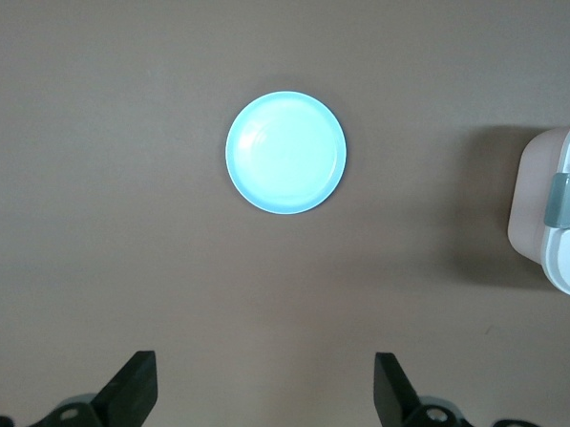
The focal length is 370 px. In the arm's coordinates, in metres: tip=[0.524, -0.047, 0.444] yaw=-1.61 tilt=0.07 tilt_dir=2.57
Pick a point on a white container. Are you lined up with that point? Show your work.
White container: pixel (549, 224)
Spot straight below the gripper: (292, 230)
Gap right in the picture ≈ 0.316 m
Gap up in the picture ≈ 0.023 m
Picture right, in the arm's axes = (cos(yaw), sin(yaw)) = (cos(-1.61), sin(-1.61)) = (-0.039, -0.999)
Picture up, in the arm's axes = (-sin(yaw), cos(yaw)) = (0.999, -0.039)
Move = gap right × picture right + gap up × picture up = 0.316 × (-0.039, -0.999) + 0.023 × (0.999, -0.039) = (0.011, -0.317) m
Target = tip + move = (0.524, -0.047) + (0.011, -0.317) = (0.535, -0.364) m
Length of the move = √(0.011² + (-0.317)²) = 0.317 m
Lined up (within 0.02 m)? 0.317 ≥ 0.02, so no
